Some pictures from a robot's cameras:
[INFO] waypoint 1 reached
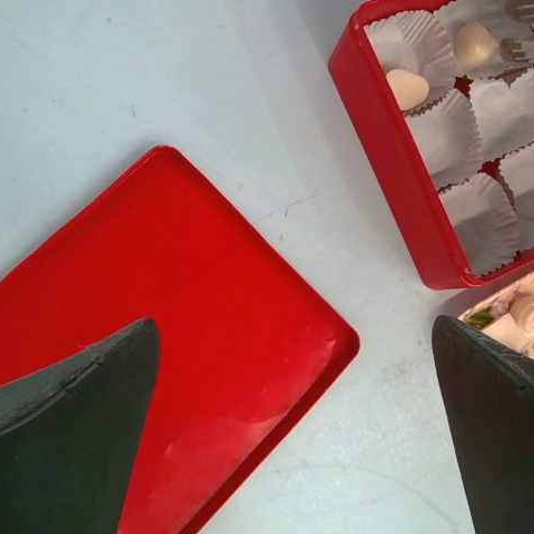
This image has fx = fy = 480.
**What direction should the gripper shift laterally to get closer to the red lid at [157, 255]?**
left

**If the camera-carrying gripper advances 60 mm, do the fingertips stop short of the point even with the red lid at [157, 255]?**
yes

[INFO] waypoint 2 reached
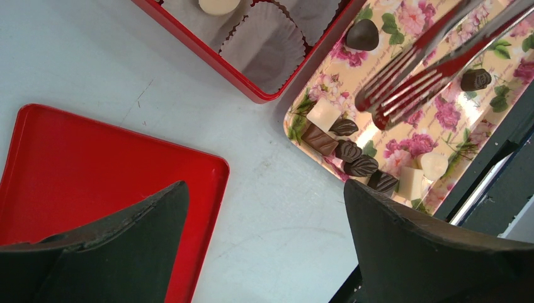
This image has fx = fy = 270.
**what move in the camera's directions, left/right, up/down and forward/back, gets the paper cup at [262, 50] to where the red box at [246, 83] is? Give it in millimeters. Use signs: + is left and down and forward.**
12, 47, -50

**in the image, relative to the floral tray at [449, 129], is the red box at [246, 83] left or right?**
left

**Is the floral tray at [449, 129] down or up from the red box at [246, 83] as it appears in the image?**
down

